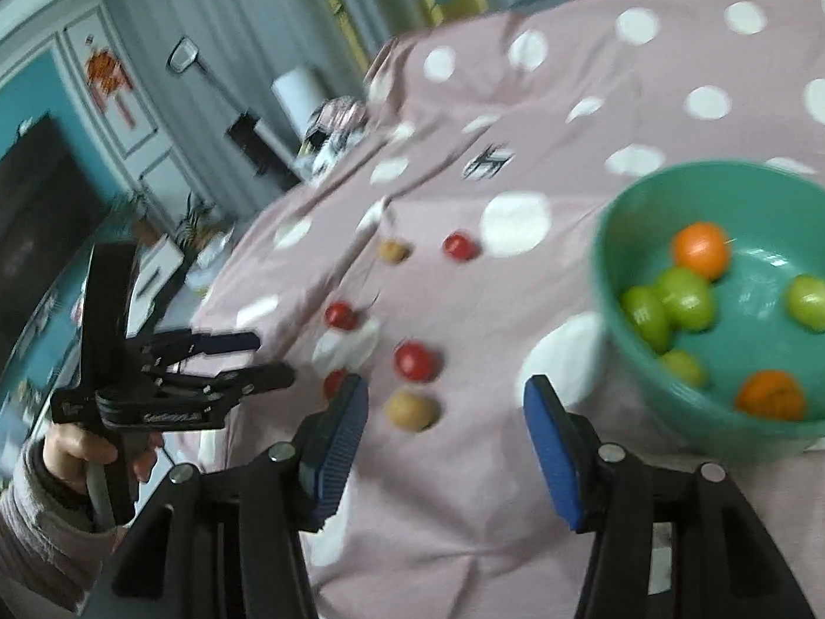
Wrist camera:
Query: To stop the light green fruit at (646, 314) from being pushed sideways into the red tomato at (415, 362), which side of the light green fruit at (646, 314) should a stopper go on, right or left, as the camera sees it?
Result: left
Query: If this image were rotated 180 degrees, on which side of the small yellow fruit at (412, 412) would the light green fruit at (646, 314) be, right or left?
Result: left
